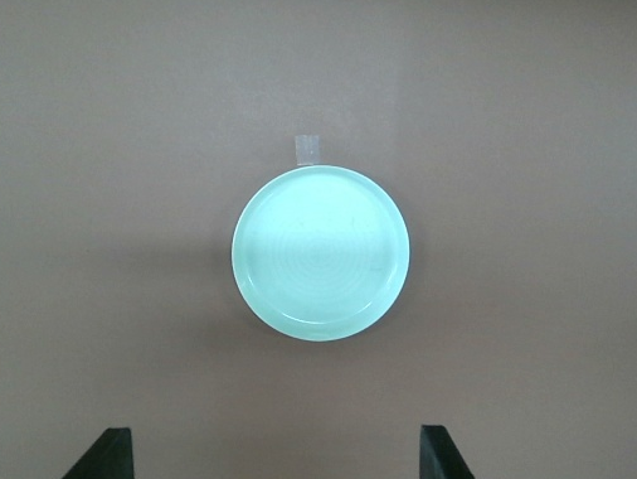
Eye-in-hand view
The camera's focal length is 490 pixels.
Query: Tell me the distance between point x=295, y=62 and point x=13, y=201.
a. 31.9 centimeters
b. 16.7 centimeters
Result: a
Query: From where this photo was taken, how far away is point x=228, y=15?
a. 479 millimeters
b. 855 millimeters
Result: a
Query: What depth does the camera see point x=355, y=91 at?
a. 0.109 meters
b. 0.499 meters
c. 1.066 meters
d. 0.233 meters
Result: b
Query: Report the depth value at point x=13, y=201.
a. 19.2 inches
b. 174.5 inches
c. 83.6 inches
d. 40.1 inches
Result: a
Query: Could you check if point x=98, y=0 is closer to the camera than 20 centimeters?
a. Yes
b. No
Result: b
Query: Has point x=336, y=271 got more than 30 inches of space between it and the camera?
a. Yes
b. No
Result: b
